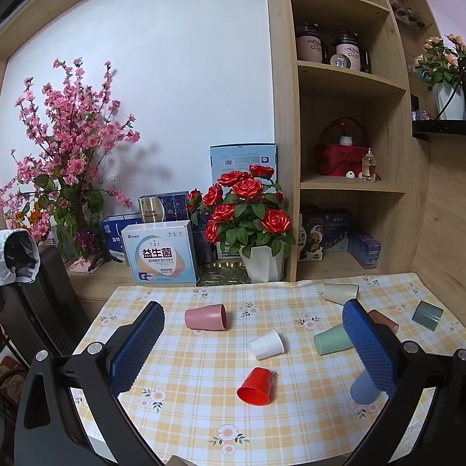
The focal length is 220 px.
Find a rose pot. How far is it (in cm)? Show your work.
Pixel: (262, 267)
Opposite edges: (244, 265), (283, 262)
Size in pixels = sqrt((283 - 244)^2 + (265 - 262)^2) = 39 px
Real size: about 13.1 cm
Distance = focal length * real size / size in pixels = 220 * 13.1 / 39 = 73.9 cm
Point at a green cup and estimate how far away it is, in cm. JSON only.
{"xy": [334, 340], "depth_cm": 44.6}
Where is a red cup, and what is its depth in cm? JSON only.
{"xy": [258, 381], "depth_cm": 35.7}
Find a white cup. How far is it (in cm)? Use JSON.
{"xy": [268, 345], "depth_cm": 45.2}
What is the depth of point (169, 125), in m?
0.86
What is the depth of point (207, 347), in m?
0.50
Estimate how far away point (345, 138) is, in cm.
77.5
